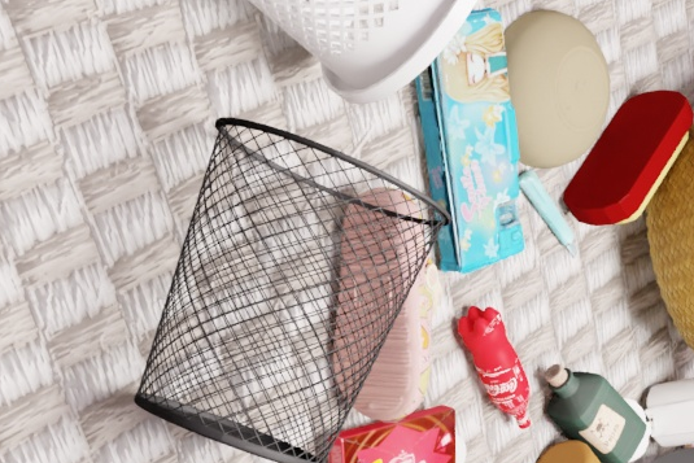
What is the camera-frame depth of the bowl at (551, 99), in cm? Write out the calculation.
Edges: (541, 8), (564, 165)
Physical span across the view ≈ 15.3 cm
Span in pixels = √((564 − 541)² + (165 − 8)²) = 159 px
Focal length ≈ 1190 px
Distance = focal length × physical span ÷ span in pixels = 1190 × 15.3 ÷ 159 = 114.5 cm
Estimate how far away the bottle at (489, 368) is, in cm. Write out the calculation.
Edges: (469, 306), (529, 427)
Physical span across the view ≈ 13.0 cm
Span in pixels = √((529 − 469)² + (427 − 306)²) = 135 px
Distance = focal length × physical span ÷ span in pixels = 1190 × 13.0 ÷ 135 = 114.6 cm
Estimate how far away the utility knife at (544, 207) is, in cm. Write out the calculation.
Edges: (520, 171), (577, 253)
Physical span across the view ≈ 10.0 cm
Span in pixels = √((577 − 520)² + (253 − 171)²) = 100 px
Distance = focal length × physical span ÷ span in pixels = 1190 × 10.0 ÷ 100 = 119.0 cm
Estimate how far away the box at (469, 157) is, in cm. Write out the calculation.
Edges: (469, 14), (501, 261)
Physical span across the view ≈ 22.6 cm
Span in pixels = √((501 − 469)² + (261 − 14)²) = 249 px
Distance = focal length × physical span ÷ span in pixels = 1190 × 22.6 ÷ 249 = 108.0 cm
